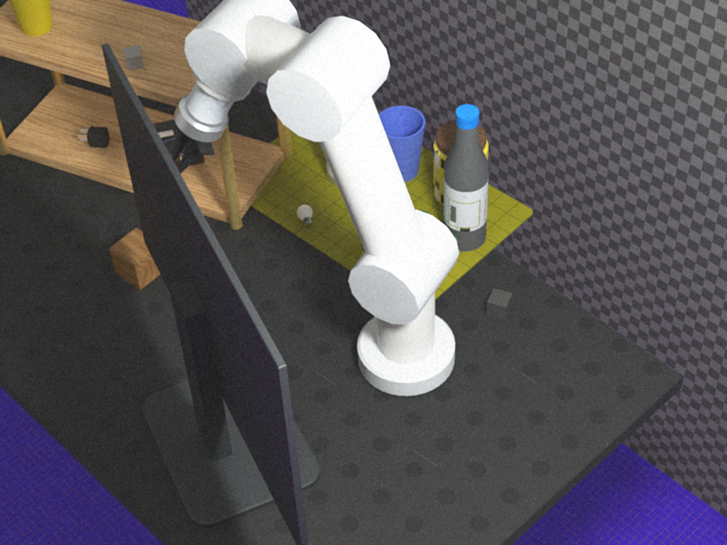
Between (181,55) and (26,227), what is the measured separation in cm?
34.6

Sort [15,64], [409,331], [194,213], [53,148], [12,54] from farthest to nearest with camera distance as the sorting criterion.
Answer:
1. [15,64]
2. [53,148]
3. [12,54]
4. [409,331]
5. [194,213]

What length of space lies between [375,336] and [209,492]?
30.2 centimetres

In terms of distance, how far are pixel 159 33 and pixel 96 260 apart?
33.2 centimetres

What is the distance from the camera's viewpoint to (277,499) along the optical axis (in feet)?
5.067

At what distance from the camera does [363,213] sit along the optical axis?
1628mm

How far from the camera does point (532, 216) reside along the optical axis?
2.502 metres

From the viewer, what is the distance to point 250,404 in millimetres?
1491

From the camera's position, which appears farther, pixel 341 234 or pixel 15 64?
pixel 15 64

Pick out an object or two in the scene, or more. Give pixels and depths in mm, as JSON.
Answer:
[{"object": "cube", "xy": [499, 304], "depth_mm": 1870}, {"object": "bulb", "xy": [305, 215], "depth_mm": 2007}]

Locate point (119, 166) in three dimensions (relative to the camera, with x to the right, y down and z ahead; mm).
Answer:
(-363, -158, 2097)

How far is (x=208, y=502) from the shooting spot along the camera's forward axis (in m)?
1.695

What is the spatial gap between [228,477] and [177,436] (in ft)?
0.302

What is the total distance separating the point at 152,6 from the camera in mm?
3693

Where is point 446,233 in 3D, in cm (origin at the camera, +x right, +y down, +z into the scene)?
(10.0, -4.7, 170.5)

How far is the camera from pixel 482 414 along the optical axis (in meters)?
1.782

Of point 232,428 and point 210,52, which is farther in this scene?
point 232,428

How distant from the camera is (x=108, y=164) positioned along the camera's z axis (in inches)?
82.67
